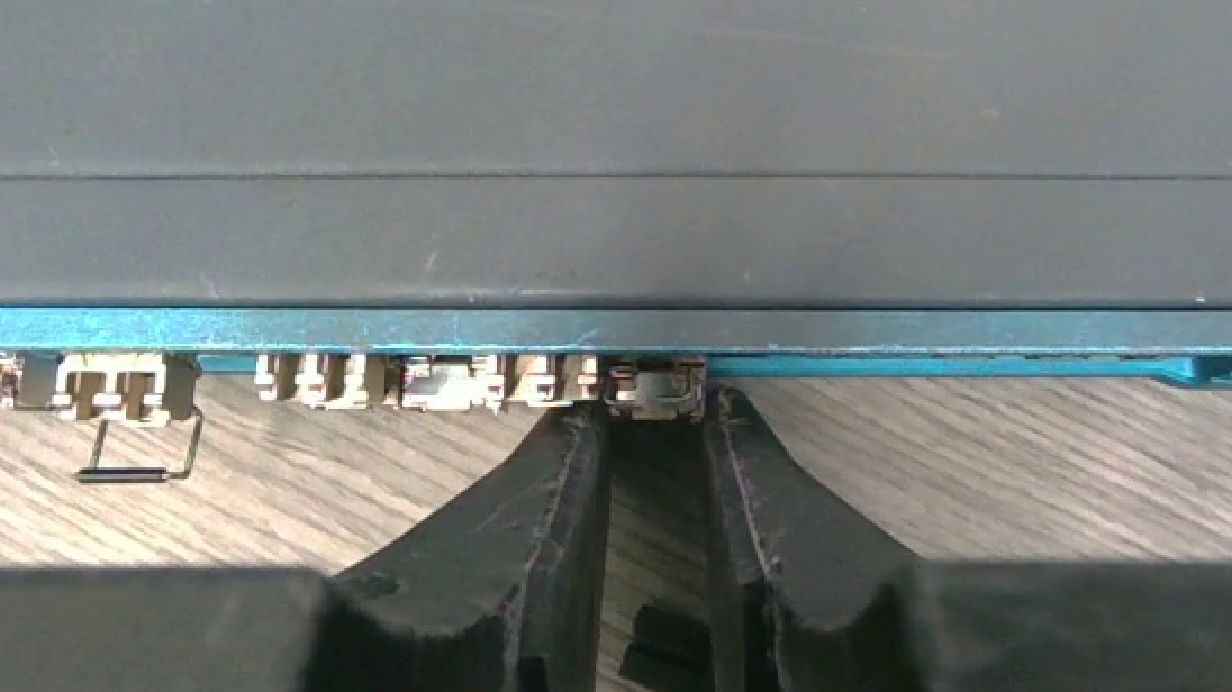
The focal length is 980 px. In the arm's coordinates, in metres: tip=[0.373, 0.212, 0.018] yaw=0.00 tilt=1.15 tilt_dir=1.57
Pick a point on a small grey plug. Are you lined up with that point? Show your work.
Small grey plug: pixel (655, 389)
Where the gripper would land if it went straight down: (652, 410)
Gap right in the picture: about 0.001 m
Gap up in the picture: about -0.002 m
Picture right, in the arm's axes = (cos(yaw), sin(yaw)) = (cos(0.00), sin(0.00)) = (1.000, 0.000)
Picture up, in the arm's axes = (-sin(yaw), cos(yaw)) = (0.000, 1.000)
Move = gap right * picture right + gap up * picture up = 0.001 * (1.000, 0.000) + (-0.002) * (0.000, 1.000) = (0.001, -0.002) m
Goal = tip + move = (0.373, 0.212) + (0.001, -0.002) = (0.374, 0.210) m
Distance to move = sqrt(0.001^2 + (-0.002)^2) = 0.002 m
Lined up (within 0.02 m)? 0.002 < 0.02, so yes
